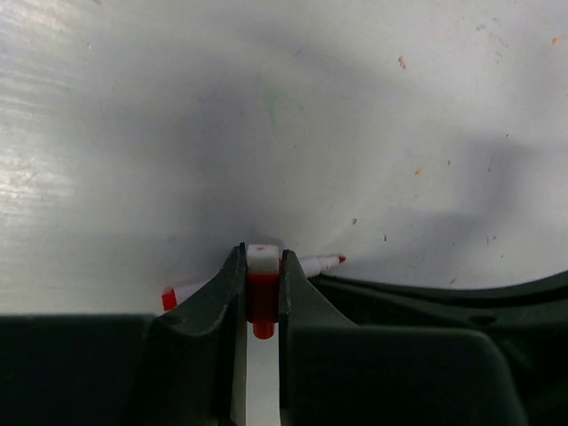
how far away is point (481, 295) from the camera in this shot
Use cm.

13.9 centimeters.

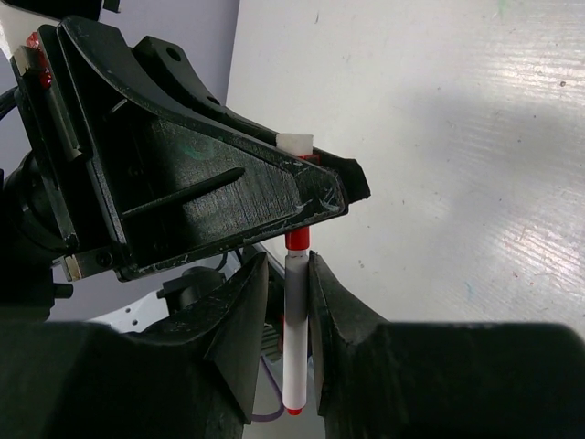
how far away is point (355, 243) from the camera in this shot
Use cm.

37.9 centimeters.

